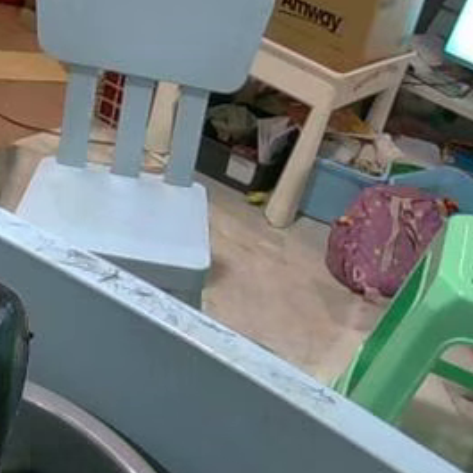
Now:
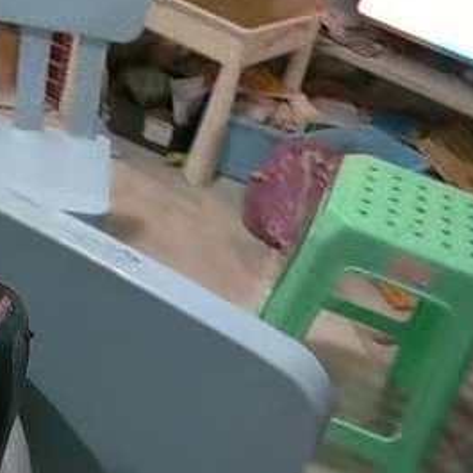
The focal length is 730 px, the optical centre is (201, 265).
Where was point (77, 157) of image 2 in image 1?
[175, 207]
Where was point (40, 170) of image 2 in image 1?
[140, 220]
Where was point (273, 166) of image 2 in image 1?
[360, 212]
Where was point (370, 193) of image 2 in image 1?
out of view
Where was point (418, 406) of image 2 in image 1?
out of view
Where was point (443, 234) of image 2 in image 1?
out of view
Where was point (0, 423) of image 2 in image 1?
on the gripper
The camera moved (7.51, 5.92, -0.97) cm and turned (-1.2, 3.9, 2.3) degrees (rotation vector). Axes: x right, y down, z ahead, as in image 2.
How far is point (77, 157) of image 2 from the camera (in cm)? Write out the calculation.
Same point in image 1: (175, 207)
Lens distortion: small
Without the rotation = (175, 207) rotated by (1.2, -3.9, -2.3) degrees = (122, 193)
Shift in x = 122 - 77 = 45 px
Pixels from centre = 122 - 201 = -79 px
Depth = (focal length × move right - pixels from centre × move ahead) / shift = (730 × 7.51 - (-79) × (-0.97)) / 45 = (5482.3 - 76.63) / 45 = 5405.67 / 45 = 120.1 cm
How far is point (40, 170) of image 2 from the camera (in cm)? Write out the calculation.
Same point in image 1: (140, 220)
Lens distortion: small
Without the rotation = (140, 220) rotated by (1.2, -3.9, -2.3) degrees = (87, 208)
Shift in x = 87 - 40 = 47 px
Pixels from centre = 87 - 201 = -114 px
Depth = (focal length × move right - pixels from centre × move ahead) / shift = (730 × 7.51 - (-114) × (-0.97)) / 47 = (5482.3 - 110.58) / 47 = 5371.72 / 47 = 114.3 cm
